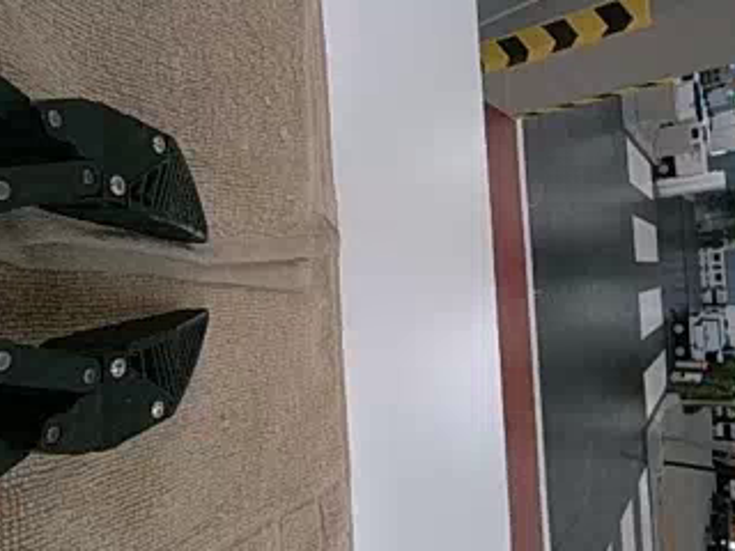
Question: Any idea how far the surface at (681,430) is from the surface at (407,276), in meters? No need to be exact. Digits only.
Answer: 8.74

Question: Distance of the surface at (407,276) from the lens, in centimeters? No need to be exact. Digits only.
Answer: 36

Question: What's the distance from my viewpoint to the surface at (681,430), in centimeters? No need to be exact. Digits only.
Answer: 736

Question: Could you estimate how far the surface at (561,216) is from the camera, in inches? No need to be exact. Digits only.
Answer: 144

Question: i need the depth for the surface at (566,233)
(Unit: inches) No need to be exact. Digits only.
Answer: 146

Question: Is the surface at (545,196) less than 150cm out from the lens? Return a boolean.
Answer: False

